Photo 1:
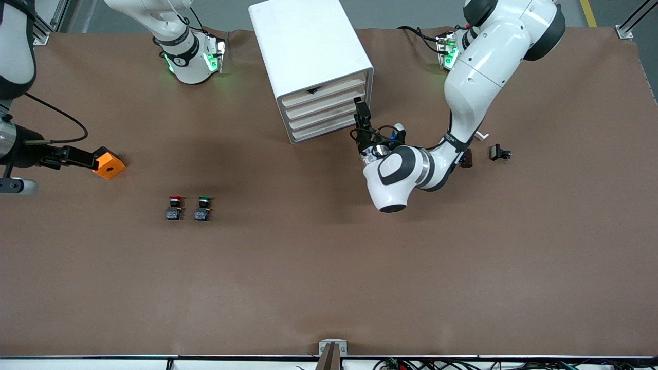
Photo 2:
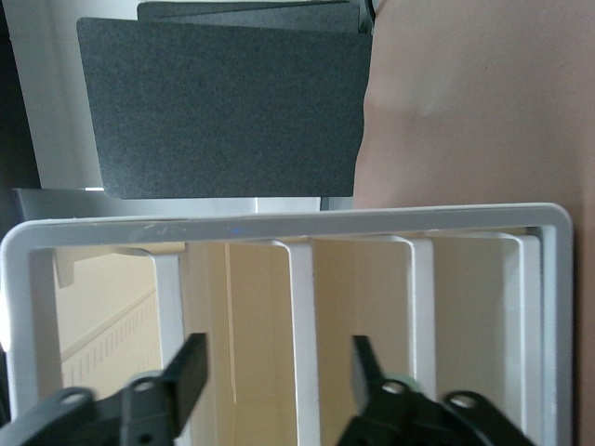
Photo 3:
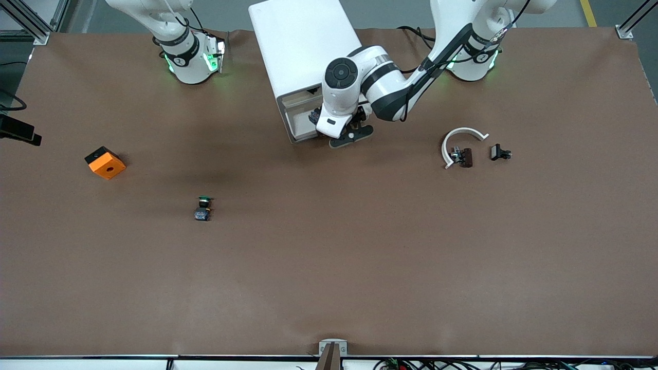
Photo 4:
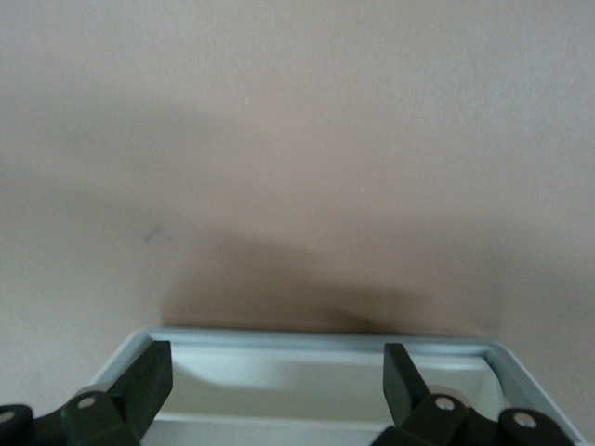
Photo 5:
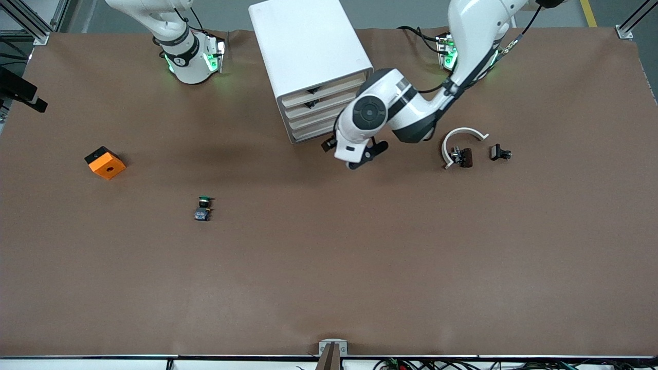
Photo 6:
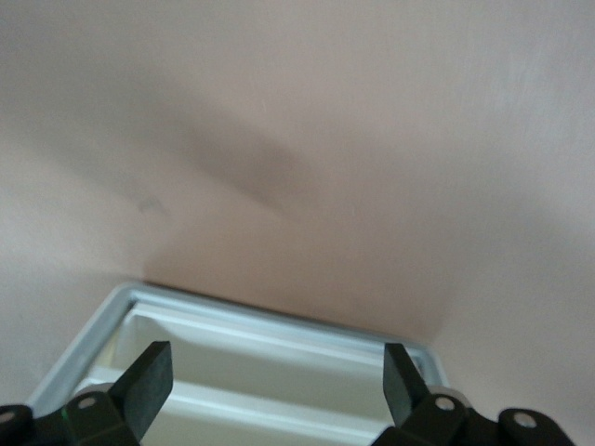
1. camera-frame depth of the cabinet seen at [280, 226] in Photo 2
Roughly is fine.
Roughly 18cm.
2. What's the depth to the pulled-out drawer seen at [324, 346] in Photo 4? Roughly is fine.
Roughly 27cm.
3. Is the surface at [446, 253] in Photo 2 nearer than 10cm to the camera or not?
No.
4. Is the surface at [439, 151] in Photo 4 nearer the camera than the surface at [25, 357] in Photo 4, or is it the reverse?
The surface at [439, 151] in Photo 4.
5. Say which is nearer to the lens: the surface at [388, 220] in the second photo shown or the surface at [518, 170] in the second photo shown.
The surface at [388, 220] in the second photo shown.
